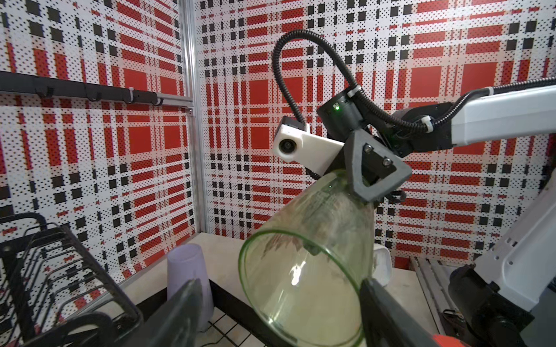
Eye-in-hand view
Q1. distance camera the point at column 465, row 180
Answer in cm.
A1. Estimated at 58.9 centimetres.

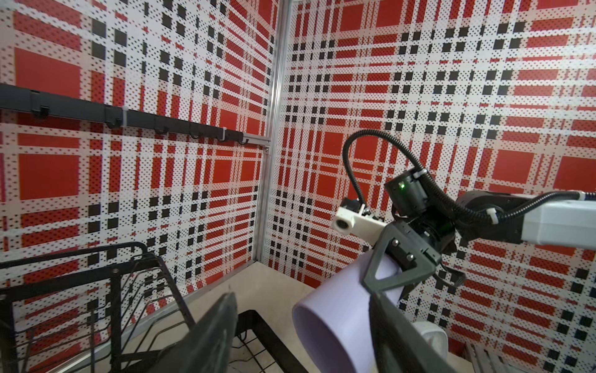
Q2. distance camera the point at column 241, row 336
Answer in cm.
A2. Estimated at 49.0 centimetres.

